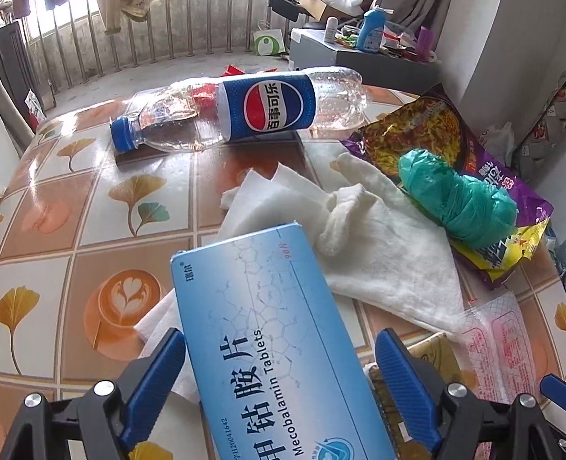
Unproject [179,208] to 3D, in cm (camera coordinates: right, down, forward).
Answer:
(-7.6, -1.7, 19.3)

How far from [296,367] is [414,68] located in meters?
1.170

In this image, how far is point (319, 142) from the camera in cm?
26.0

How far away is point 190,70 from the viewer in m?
1.519

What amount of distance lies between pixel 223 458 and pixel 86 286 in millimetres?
139

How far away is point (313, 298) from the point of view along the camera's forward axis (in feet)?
0.394

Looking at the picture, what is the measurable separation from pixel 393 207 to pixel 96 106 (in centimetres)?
40.6

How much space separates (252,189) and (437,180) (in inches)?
5.24

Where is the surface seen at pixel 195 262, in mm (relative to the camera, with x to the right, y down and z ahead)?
(-41, 15, 126)

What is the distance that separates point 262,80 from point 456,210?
0.601ft

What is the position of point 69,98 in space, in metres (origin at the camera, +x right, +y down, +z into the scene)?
(-1.494, -0.998, 1.360)

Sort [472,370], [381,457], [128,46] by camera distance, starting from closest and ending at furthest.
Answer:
[381,457]
[472,370]
[128,46]

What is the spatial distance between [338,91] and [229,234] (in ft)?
0.582

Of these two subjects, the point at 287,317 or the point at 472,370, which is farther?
the point at 472,370

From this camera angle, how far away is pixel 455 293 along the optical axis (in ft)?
0.519

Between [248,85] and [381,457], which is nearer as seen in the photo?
[381,457]

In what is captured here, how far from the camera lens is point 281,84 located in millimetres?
210

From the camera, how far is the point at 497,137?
0.982m

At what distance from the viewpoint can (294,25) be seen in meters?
1.676

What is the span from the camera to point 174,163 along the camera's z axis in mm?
225

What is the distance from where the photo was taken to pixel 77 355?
0.118 metres

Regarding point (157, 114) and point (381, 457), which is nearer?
point (381, 457)

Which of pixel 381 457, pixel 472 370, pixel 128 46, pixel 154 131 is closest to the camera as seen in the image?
pixel 381 457
